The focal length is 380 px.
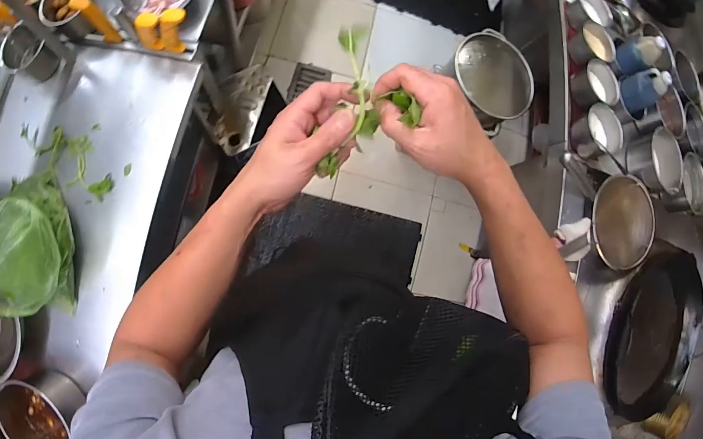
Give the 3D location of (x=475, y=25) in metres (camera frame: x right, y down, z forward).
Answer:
(0.663, -0.962, 1.686)

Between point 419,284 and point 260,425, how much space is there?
132.8 cm

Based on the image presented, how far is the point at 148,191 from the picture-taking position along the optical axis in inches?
22.56

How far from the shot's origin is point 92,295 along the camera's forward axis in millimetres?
550

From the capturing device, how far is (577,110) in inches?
32.80

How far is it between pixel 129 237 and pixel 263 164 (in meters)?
0.379

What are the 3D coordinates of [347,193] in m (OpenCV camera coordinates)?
(-0.015, -0.104, 1.542)

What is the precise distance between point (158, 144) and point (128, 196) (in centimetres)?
10.5

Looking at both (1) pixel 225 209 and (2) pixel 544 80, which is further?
(2) pixel 544 80

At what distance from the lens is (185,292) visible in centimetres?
32.9

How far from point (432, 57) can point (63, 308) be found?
67.36 inches

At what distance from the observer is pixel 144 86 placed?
589 millimetres

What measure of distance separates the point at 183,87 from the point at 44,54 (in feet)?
0.963

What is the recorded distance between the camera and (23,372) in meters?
0.482

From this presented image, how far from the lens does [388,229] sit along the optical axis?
1561 millimetres

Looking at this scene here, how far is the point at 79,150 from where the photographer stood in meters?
0.545

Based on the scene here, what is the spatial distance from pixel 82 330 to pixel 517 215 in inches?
27.64

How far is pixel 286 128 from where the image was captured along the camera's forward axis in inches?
13.29

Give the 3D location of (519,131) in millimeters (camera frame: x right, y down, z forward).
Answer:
(842, -416, 1727)
